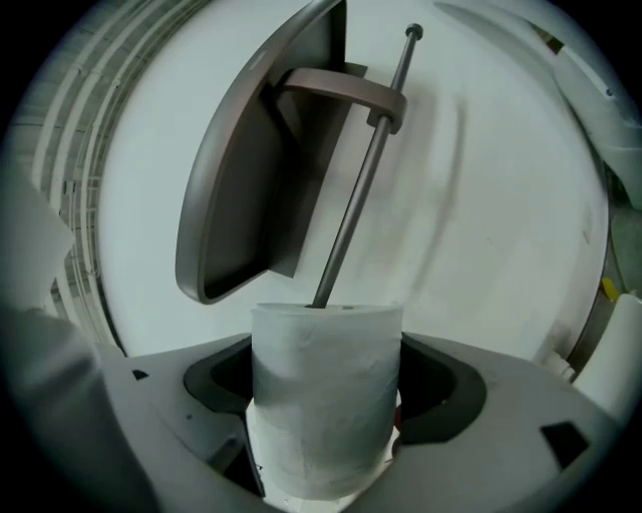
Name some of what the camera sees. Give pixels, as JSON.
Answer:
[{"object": "roll", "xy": [326, 401]}]

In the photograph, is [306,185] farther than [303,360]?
Yes

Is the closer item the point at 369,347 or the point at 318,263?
the point at 369,347

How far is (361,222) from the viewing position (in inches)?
5.64

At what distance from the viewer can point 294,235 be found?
150mm

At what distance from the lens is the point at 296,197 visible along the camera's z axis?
0.144 metres

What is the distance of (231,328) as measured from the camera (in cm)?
18.9

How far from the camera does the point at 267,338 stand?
73 mm

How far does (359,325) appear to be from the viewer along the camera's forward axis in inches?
2.76

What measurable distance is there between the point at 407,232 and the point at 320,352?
5.24 inches

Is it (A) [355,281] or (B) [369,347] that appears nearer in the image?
(B) [369,347]

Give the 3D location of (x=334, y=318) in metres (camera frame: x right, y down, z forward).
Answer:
(0.005, 0.029, 0.069)

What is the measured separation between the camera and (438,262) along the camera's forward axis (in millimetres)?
139

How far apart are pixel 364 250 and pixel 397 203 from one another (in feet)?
0.189

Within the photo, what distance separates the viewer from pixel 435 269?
0.141m

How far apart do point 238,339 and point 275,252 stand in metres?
0.094

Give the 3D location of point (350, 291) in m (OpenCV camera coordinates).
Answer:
(0.029, 0.035, 0.157)

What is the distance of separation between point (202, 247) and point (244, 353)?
0.204 feet
